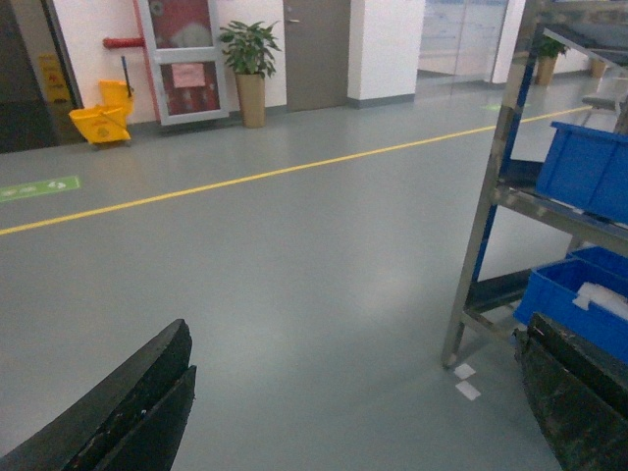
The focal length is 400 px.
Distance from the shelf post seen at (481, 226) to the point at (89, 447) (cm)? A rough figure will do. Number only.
111

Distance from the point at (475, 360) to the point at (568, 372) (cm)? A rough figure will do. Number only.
146

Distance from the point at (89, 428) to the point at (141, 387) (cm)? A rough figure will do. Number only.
1

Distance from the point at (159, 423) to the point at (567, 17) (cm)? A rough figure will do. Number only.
99

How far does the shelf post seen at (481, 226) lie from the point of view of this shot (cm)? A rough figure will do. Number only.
107

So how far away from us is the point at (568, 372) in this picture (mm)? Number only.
87

